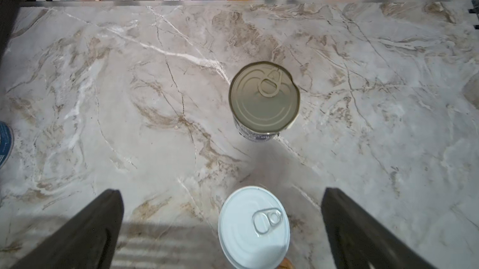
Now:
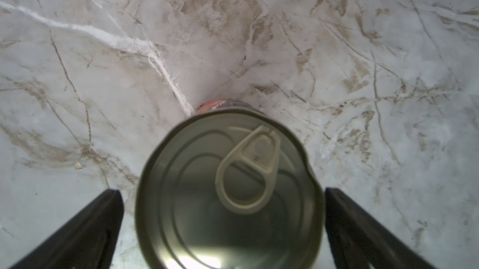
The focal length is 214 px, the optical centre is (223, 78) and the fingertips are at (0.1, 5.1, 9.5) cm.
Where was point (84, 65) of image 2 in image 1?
[182, 73]
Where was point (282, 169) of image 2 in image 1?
[284, 81]
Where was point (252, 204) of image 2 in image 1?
[272, 94]
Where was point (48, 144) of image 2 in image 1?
[160, 115]
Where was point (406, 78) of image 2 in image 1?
[368, 78]
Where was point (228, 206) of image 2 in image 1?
[262, 94]
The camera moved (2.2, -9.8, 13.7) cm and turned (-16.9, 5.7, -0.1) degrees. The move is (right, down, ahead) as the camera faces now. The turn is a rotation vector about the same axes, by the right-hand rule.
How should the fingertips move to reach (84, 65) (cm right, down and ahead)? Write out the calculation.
In image 1: (182, 73)
Lens distortion: small
Corrected for the turn = (182, 73) rotated by (16.9, -5.7, 0.1) degrees = (156, 6)
Disparity in x = 156 - 84 = 72 px
Pixels from centre = 156 - 223 = -67 px
Depth = (focal length * move right - pixels from centre * move ahead) / disparity = (214 * 2.2 - (-67) * 13.7) / 72 = (470.8 - (-917.9)) / 72 = 1388.7 / 72 = 19.3 cm
Right of the camera = (x - centre x) * depth / focal length = (84 - 223) * 19.3 / 214 = -12.5 cm
Down from the camera = (y - centre y) * depth / focal length = (65 - 78) * 19.3 / 214 = -1.2 cm
Offset = (right, down, depth) - fingertips = (-12.5, -1.2, 19.3) - (0.1, 5.1, 9.5) = (-12.6, -6.3, 9.8) cm
Would closing now pinch that exact spot? no
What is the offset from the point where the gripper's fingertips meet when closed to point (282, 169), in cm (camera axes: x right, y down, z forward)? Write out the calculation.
In image 1: (284, 81)
Lens distortion: small
Corrected for the turn = (284, 81) rotated by (16.9, -5.7, 0.1) degrees = (263, 17)
Disparity in y = 17 - 169 = -152 px
Pixels from centre = 17 - 78 = -61 px
Depth = (focal length * move down - pixels from centre * move ahead) / disparity = (214 * (-9.8) - (-61) * 13.7) / (-152) = (-2097.2 - (-835.7)) / (-152) = -1261.5 / (-152) = 8.3 cm
Right of the camera ~ 2.3 cm
Down from the camera ~ 3.3 cm
Offset = (right, down, depth) - fingertips = (2.3, 3.3, 8.3) - (0.1, 5.1, 9.5) = (2.2, -1.8, -1.2) cm
Would closing now pinch that exact spot? no
